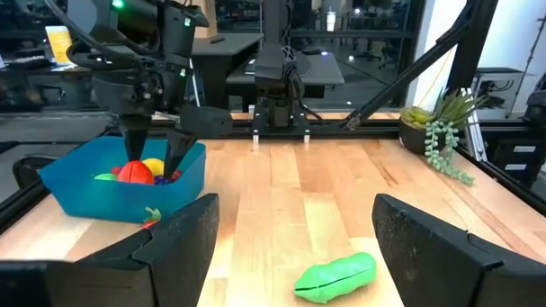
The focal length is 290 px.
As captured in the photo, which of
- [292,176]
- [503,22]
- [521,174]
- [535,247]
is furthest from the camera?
[503,22]

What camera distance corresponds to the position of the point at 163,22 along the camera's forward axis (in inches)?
12.64

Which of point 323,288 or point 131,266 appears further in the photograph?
point 323,288

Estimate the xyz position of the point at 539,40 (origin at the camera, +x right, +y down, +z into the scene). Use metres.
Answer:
(2.640, -1.124, 2.887)

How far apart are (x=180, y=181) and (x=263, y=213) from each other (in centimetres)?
11.8

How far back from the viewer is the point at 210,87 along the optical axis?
0.904 meters

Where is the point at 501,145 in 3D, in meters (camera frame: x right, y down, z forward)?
(0.491, -0.017, 0.622)

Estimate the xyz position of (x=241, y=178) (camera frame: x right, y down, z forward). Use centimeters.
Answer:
(-5.2, 4.1, 47.6)

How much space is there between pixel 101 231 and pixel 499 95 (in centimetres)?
376.8

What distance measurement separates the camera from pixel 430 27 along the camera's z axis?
286.9cm

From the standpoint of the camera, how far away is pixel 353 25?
3.289 m

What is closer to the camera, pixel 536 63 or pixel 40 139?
pixel 40 139

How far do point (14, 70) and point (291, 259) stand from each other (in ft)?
6.525

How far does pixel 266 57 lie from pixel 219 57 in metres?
0.350

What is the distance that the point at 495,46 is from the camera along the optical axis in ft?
9.605

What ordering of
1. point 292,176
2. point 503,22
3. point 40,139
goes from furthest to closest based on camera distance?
point 503,22, point 40,139, point 292,176

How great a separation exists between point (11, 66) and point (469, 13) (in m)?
2.086

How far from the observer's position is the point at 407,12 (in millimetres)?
3179

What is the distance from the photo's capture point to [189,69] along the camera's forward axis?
0.356 meters

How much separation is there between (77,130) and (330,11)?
114.37 inches

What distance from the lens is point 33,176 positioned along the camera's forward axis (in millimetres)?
452

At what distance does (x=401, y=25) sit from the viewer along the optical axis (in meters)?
3.237
